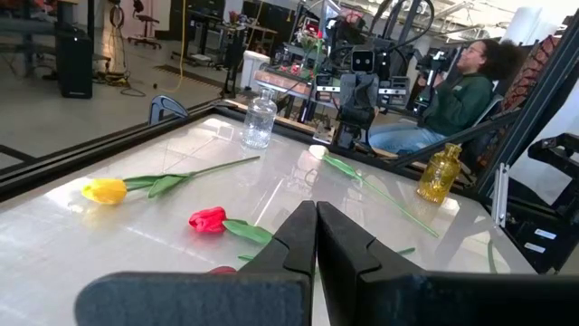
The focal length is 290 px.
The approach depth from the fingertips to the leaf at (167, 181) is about 29.8cm.
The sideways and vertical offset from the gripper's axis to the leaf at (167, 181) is 19.2cm to the left and 11.3cm down.
